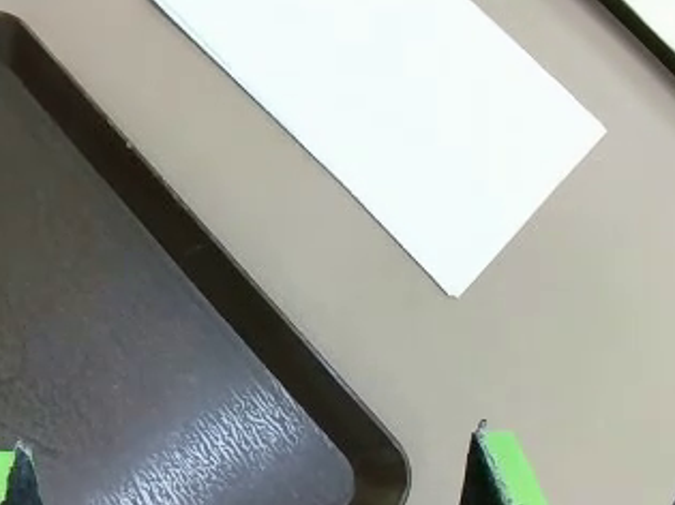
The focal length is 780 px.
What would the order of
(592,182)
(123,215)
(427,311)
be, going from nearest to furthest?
(123,215)
(427,311)
(592,182)

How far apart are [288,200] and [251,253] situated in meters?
0.045

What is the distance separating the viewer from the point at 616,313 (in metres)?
0.520

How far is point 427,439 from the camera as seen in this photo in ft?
1.451

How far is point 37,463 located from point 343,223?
0.762 feet

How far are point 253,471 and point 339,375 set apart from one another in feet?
0.226

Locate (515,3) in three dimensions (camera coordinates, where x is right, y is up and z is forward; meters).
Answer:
(0.153, 0.206, 0.616)

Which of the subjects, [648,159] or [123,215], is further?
[648,159]

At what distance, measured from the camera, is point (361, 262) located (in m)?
0.475

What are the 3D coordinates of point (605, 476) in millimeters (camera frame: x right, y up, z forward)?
(176, -144, 469)

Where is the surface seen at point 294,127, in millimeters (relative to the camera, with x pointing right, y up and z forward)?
(-27, 81, 499)

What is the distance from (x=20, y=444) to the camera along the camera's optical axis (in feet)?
1.205

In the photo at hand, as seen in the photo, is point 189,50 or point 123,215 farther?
point 189,50

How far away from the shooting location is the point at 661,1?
26.76 inches

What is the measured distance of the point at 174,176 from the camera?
1.507ft

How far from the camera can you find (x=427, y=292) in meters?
0.481

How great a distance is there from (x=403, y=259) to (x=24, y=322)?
23.1cm

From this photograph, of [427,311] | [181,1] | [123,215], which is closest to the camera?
[123,215]

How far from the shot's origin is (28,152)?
0.431 metres

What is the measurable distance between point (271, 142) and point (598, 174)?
255 mm

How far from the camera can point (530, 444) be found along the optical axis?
462 millimetres

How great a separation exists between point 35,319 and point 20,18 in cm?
21.5
